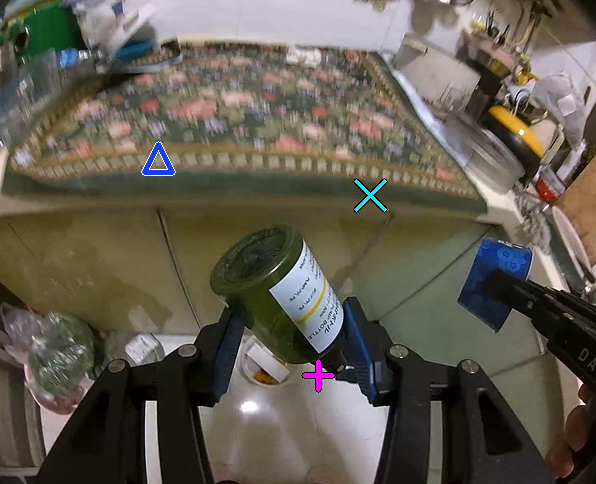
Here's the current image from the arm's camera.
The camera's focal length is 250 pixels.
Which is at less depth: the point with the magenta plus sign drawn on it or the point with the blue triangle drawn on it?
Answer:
point with the blue triangle drawn on it
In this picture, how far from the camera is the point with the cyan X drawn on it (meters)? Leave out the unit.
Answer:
0.274
